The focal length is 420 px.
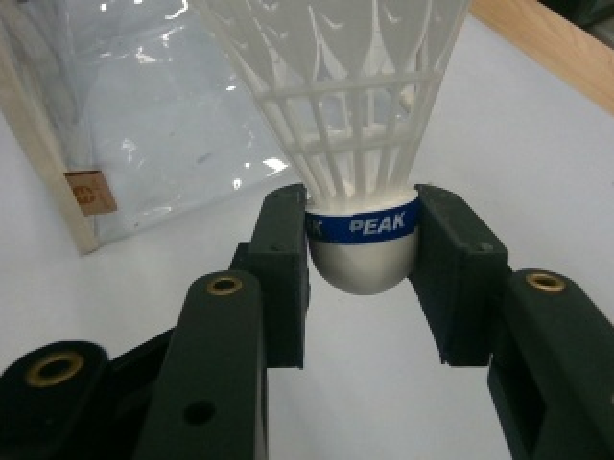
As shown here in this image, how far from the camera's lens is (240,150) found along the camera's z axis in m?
0.296

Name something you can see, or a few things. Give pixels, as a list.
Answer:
- white shuttlecock [359, 144]

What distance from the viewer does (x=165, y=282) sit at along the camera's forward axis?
245mm

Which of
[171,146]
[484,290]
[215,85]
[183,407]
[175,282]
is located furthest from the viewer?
[215,85]

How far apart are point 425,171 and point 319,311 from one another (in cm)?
12.1

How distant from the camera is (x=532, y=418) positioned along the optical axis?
0.063 metres

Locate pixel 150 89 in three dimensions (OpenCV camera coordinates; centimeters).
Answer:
(-12.4, -11.2, 33.7)

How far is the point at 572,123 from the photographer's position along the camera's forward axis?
0.293 metres

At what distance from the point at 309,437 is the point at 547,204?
0.201 meters

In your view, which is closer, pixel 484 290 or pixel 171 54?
pixel 484 290

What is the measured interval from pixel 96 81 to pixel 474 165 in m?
0.304

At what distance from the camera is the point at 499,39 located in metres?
0.347

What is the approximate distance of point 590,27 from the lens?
143.3cm

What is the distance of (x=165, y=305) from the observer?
238 millimetres

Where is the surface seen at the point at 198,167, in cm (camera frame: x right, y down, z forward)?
(-7.4, -4.3, 29.0)

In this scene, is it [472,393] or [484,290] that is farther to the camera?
[472,393]

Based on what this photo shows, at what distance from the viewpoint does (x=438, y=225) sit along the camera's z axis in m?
0.085

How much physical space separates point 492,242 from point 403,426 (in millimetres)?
152
